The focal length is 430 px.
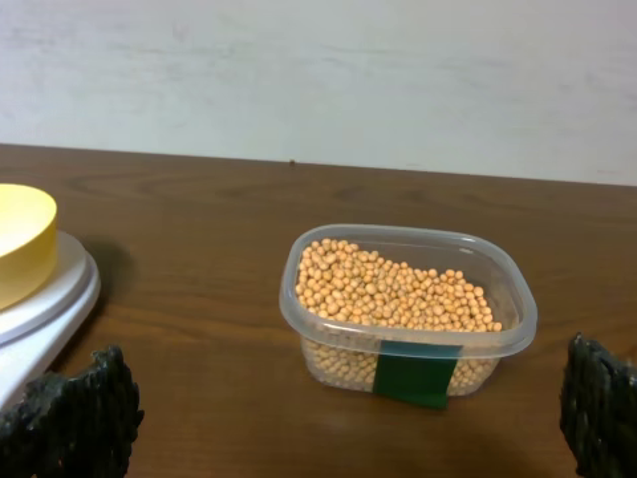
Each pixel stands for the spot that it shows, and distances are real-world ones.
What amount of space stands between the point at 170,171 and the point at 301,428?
410mm

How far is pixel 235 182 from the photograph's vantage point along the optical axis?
55.2cm

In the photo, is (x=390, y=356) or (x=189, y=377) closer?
(x=390, y=356)

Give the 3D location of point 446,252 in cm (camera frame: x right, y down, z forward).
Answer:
(9.8, 1.1, 32.4)

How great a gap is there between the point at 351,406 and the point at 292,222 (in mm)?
239

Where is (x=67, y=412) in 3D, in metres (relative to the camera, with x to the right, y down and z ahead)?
(-0.044, 0.030, 0.077)

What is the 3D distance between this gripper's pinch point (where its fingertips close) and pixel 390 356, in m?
0.16

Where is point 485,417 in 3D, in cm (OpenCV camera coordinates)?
(10.8, 11.6, 27.4)

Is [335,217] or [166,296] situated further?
[335,217]

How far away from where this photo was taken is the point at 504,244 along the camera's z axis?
453mm

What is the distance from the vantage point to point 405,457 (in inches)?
9.84

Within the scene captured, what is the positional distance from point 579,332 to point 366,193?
11.20 inches

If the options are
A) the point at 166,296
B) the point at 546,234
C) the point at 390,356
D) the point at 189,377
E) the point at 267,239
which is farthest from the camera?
the point at 546,234

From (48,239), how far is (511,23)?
1.749 ft

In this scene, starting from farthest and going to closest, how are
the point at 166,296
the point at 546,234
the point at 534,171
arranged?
the point at 534,171, the point at 546,234, the point at 166,296

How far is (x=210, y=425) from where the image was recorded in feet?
0.87

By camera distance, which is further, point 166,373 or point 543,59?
point 543,59

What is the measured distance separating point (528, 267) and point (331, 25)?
360 mm

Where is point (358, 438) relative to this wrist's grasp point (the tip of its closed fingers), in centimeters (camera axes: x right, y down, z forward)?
(2.0, 8.6, 16.4)

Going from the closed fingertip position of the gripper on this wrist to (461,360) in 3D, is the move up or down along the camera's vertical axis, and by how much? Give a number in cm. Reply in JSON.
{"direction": "down", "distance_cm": 3.7}

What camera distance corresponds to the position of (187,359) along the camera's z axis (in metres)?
0.31

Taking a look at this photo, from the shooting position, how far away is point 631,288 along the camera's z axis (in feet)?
1.31

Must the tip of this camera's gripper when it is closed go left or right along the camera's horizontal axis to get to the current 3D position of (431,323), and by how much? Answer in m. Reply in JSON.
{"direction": "right", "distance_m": 0.067}

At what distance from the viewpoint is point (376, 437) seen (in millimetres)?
260

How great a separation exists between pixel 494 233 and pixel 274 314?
10.74 inches

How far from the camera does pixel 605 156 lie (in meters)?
0.58

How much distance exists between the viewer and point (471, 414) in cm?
27.5
